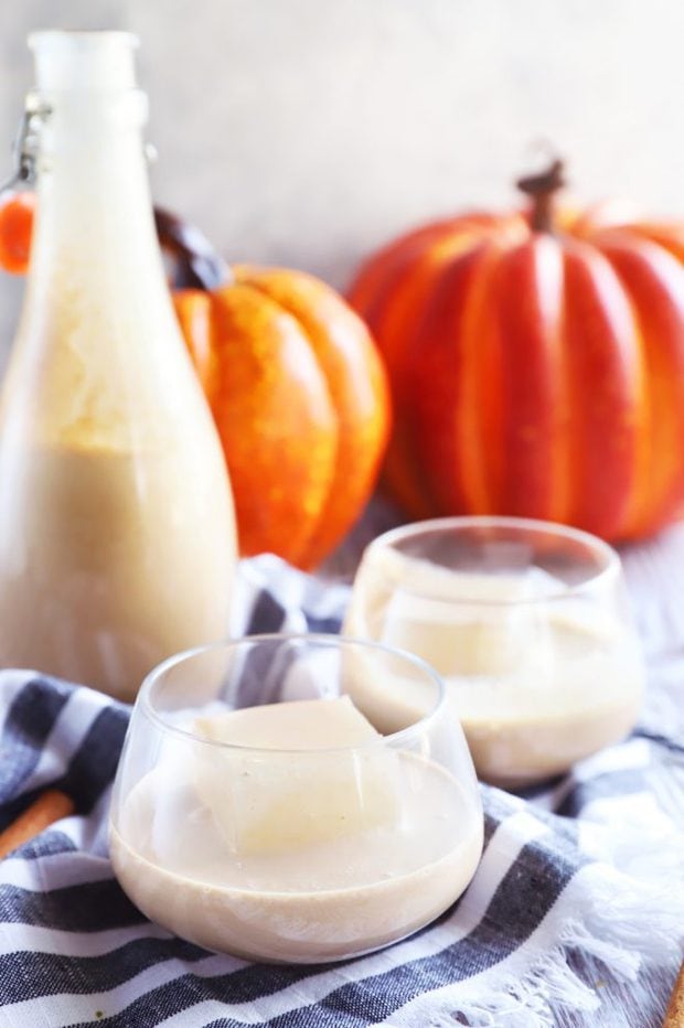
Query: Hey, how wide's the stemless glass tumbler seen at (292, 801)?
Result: About 0.086 meters
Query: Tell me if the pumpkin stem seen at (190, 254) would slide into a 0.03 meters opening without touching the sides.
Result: Yes
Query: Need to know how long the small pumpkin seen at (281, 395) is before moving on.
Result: About 0.131 meters
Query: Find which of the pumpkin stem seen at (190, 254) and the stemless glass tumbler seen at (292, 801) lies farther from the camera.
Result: The pumpkin stem
